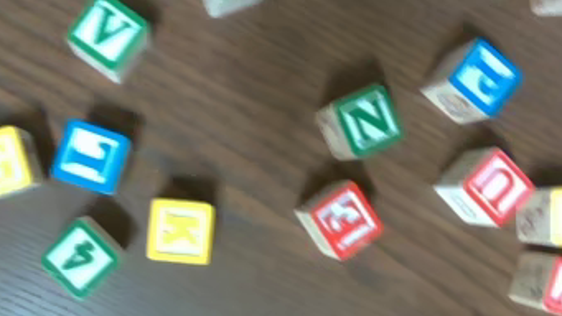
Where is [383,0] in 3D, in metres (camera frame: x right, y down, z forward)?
(0.056, -0.089, 0.323)

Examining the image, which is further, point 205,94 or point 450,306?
point 450,306

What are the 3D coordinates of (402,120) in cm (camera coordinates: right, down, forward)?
(6.8, -2.0, 32.0)

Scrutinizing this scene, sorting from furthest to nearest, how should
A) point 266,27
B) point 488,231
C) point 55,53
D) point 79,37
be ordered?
1. point 488,231
2. point 266,27
3. point 55,53
4. point 79,37

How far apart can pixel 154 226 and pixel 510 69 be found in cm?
20.2

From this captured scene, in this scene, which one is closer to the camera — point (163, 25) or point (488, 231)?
point (163, 25)

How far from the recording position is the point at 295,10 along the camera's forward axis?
311 millimetres

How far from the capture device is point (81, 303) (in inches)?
10.82

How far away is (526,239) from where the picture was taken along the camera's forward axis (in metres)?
0.321

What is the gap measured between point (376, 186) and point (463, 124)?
0.063 metres

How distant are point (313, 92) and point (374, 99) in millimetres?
39

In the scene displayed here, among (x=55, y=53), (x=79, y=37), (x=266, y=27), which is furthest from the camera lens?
(x=266, y=27)

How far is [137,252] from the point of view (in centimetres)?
28.3

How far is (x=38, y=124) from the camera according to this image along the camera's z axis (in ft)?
0.905

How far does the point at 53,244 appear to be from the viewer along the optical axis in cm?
24.6

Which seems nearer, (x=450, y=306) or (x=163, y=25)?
(x=163, y=25)

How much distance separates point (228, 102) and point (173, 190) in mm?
57

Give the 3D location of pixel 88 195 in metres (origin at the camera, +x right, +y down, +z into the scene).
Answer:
(-0.105, 0.020, 0.279)

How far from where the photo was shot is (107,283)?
10.97 inches

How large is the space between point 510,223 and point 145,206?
0.692ft

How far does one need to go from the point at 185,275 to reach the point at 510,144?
203mm

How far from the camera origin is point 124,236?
282mm

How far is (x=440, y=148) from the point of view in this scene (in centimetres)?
32.4
